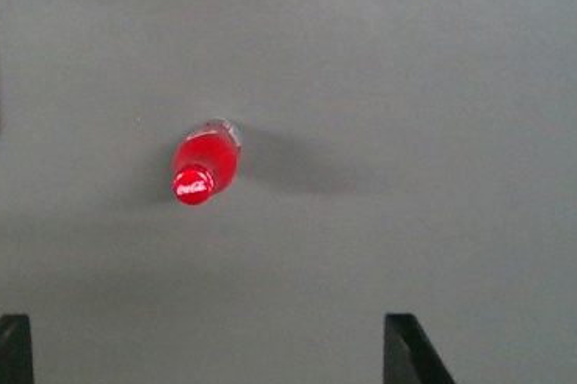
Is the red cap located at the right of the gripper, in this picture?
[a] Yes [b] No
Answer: b
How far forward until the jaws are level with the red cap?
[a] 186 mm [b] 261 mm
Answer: b
